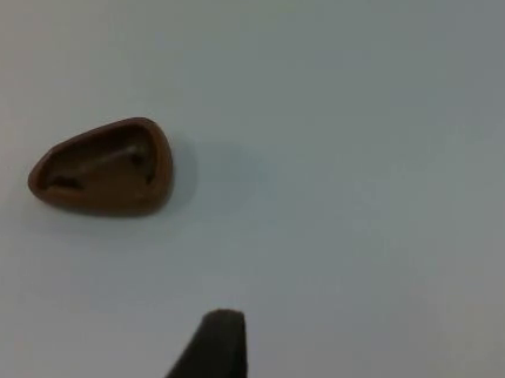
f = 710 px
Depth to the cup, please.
50.0 centimeters
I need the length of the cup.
9.4 centimeters
